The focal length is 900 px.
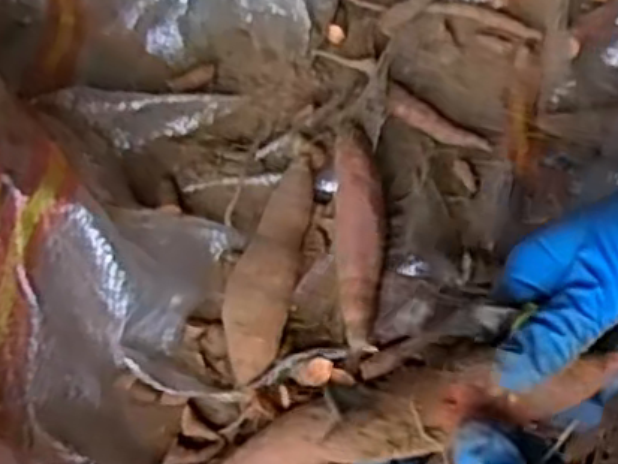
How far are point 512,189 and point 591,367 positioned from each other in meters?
0.174

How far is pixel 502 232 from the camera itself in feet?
1.540

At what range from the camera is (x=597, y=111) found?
471 millimetres

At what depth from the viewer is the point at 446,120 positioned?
1.616 ft

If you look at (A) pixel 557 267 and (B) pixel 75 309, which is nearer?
(A) pixel 557 267

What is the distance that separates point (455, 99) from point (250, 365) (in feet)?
0.619

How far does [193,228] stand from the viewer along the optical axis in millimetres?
487

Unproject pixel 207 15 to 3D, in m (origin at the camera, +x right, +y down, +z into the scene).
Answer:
(-0.056, -0.123, 0.532)

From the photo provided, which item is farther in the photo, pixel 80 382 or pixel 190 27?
pixel 190 27

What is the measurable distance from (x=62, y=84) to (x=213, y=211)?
0.113 metres

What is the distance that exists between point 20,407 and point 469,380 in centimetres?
24.1

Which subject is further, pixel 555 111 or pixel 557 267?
pixel 555 111

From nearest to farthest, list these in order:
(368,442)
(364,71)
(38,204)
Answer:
(368,442), (38,204), (364,71)

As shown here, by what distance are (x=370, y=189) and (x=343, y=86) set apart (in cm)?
7.9

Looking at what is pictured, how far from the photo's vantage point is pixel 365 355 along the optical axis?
1.492 feet

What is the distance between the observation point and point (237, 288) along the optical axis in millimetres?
460

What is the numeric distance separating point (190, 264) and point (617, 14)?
269mm

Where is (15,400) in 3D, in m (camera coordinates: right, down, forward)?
(-0.139, 0.082, 0.453)

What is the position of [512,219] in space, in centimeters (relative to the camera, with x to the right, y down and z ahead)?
(10.9, -0.7, 47.0)

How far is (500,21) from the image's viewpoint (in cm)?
51.3

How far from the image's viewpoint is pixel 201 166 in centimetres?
50.2

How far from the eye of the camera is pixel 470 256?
46.5 centimetres

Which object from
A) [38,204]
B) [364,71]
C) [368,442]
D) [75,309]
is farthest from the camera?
[364,71]
